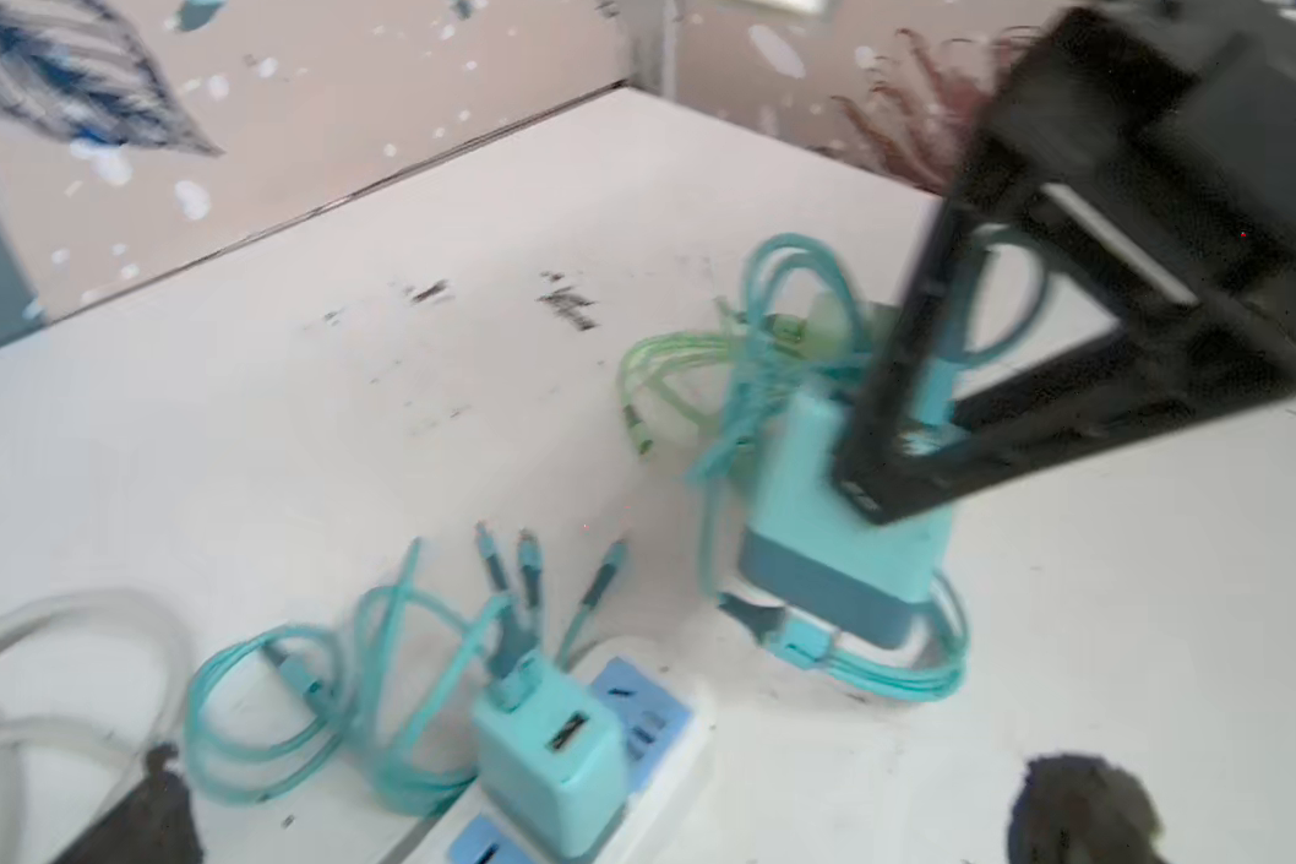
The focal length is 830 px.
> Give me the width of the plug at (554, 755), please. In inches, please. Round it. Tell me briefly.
About 2 inches, judging by the image.
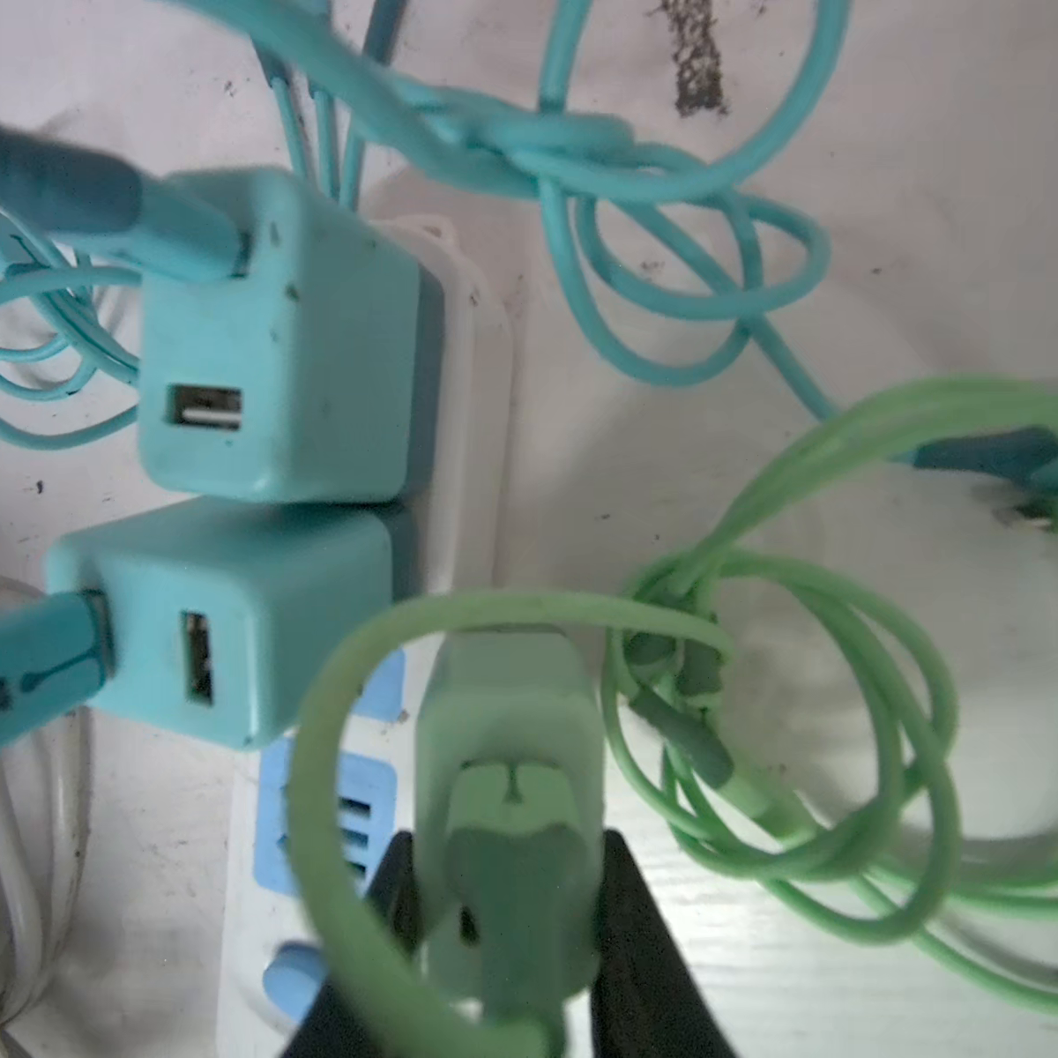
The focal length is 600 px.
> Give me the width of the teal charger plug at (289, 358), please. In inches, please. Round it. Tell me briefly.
About 2 inches, judging by the image.
